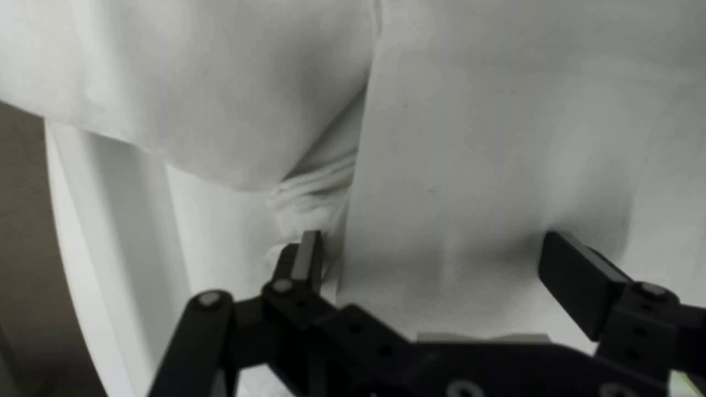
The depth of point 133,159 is fifteen centimetres.
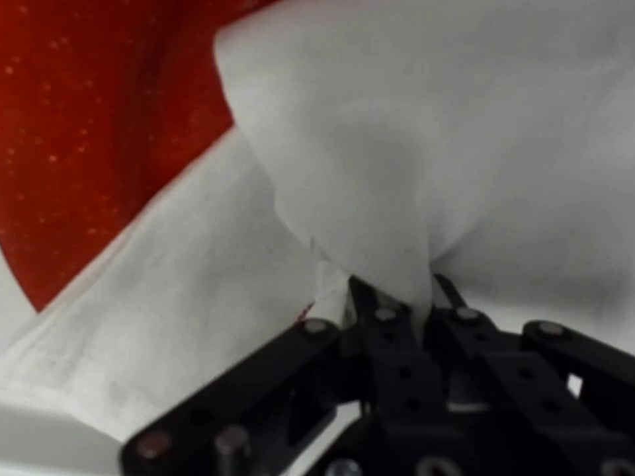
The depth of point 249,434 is nine centimetres.
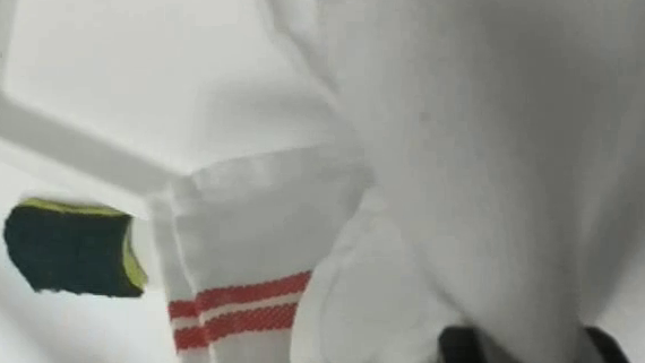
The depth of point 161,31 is thirty-five centimetres.
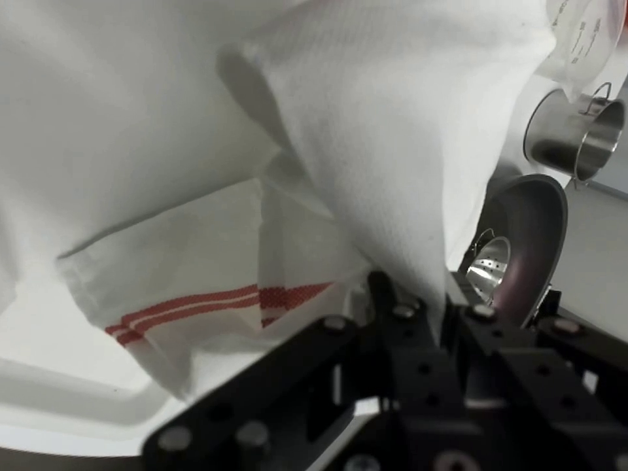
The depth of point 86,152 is twenty-five centimetres.
